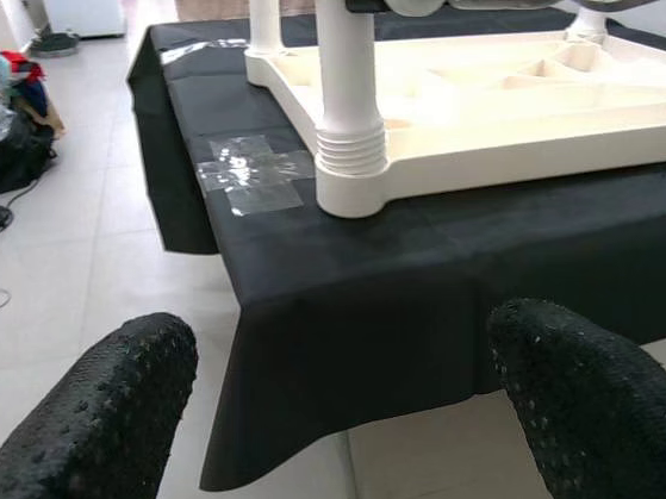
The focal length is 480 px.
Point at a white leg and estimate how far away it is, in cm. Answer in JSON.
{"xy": [589, 26], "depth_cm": 64.1}
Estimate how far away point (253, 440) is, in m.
0.30
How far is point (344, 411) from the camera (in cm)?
30.7
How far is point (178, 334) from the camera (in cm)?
9.4
